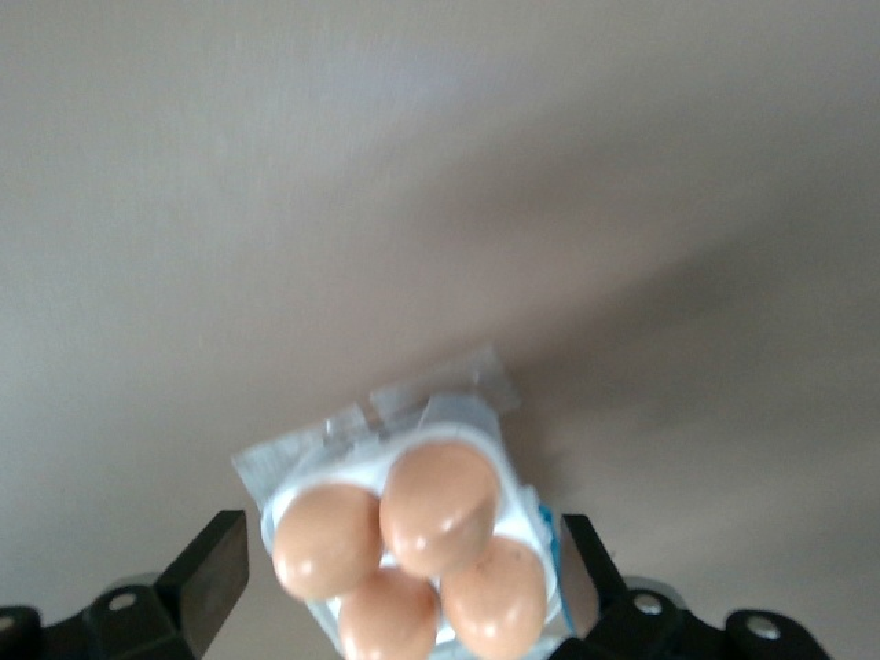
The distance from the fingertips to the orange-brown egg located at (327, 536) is 3.7 cm.
